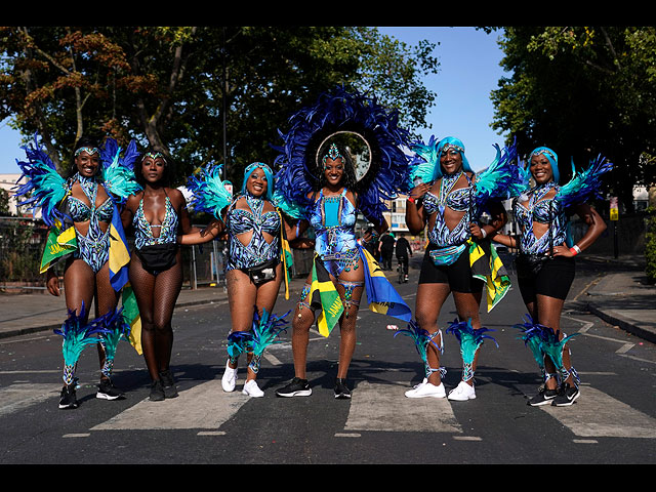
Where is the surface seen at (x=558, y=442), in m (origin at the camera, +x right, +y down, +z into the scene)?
(1.45, 1.23, 4.79)

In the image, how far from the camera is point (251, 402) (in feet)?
20.0

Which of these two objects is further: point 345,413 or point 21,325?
point 21,325

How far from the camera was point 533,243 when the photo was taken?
612cm

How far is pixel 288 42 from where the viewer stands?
88.7 ft

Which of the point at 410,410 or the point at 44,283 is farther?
the point at 44,283

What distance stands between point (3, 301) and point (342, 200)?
47.6 ft

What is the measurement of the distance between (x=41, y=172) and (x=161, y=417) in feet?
7.81

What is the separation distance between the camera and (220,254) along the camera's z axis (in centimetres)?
2656

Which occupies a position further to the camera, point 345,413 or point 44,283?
point 44,283

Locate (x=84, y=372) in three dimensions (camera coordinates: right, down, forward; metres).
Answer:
(-2.58, 1.34, 8.07)

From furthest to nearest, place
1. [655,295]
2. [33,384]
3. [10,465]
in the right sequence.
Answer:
[655,295] > [33,384] > [10,465]

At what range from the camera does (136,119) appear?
87.5 ft

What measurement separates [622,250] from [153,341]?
49596 millimetres

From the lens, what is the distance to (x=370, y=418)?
5.46 m

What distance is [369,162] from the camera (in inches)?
263

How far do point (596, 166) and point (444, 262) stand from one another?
1440mm

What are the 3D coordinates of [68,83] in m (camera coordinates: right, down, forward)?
(-7.38, -4.61, 21.66)

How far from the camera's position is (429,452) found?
4531 mm

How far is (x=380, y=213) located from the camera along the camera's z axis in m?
6.48

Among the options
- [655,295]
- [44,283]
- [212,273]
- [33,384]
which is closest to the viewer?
[33,384]

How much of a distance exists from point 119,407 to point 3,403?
1.03m

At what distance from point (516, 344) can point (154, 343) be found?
558 centimetres
